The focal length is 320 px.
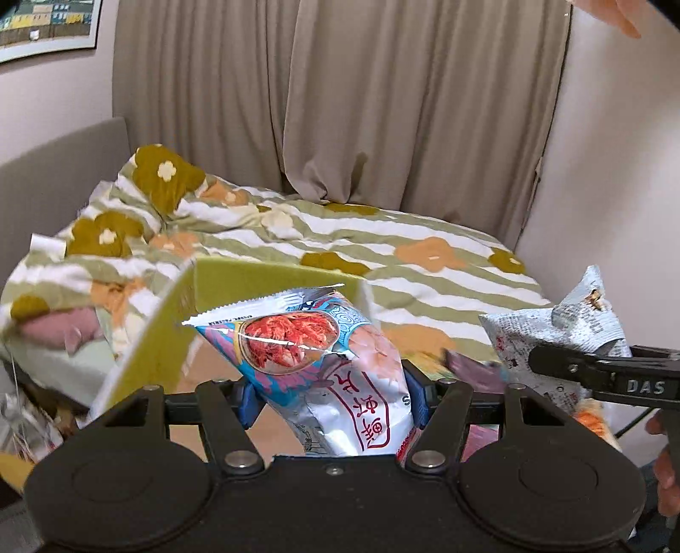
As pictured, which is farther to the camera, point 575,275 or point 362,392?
point 575,275

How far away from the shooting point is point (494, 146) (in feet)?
4.00

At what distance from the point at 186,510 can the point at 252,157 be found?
59.92 inches

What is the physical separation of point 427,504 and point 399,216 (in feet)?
4.43

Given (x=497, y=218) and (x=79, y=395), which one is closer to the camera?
(x=79, y=395)

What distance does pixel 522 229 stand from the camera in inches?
54.91

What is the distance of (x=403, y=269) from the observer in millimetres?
987

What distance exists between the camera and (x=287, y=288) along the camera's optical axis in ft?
1.41

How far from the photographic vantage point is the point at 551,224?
1157mm

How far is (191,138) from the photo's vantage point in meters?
1.27

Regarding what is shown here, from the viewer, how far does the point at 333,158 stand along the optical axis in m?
1.29

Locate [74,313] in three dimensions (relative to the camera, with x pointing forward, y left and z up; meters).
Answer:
(0.596, 0.653, -0.045)

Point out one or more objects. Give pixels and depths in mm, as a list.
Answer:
- open yellow-green cardboard box (170, 340): 351 mm

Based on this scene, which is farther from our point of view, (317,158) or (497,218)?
(497,218)

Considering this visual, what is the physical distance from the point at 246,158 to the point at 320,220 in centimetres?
53.9

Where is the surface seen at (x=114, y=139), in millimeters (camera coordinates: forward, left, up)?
(1086, 1030, 732)

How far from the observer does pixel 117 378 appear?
0.24 meters

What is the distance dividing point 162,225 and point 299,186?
22.41 inches
